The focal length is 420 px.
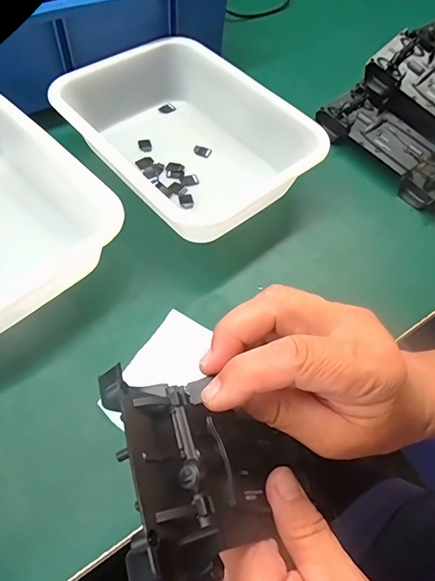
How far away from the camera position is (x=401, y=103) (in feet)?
1.60

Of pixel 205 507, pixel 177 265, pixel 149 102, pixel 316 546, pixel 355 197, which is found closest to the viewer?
pixel 205 507

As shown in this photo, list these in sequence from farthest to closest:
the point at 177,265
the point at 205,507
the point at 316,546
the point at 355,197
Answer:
1. the point at 355,197
2. the point at 177,265
3. the point at 316,546
4. the point at 205,507

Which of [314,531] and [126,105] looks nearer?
[314,531]

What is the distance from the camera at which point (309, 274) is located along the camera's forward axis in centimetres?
40.2

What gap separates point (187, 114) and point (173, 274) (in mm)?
234

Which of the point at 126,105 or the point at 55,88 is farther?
the point at 126,105

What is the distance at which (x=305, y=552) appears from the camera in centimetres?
19.0

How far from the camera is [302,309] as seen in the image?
0.618 ft

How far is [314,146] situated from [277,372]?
11.84 inches

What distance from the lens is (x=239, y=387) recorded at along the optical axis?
0.583 ft

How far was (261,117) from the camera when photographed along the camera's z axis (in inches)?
17.59

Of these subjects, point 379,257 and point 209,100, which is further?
point 209,100

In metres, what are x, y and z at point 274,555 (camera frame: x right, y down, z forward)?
(0.025, 0.117, 0.188)

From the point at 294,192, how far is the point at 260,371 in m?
0.30

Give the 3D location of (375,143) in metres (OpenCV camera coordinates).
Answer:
(0.173, -0.162, 0.466)

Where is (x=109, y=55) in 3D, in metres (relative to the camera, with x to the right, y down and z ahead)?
(-0.121, -0.261, 0.473)

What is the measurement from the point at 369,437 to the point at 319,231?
26.7 cm

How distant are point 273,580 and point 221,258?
267 millimetres

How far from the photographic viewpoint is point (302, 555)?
191 millimetres

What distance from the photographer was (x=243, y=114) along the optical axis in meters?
0.46

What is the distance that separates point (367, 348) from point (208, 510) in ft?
0.30

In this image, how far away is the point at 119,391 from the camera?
0.16m
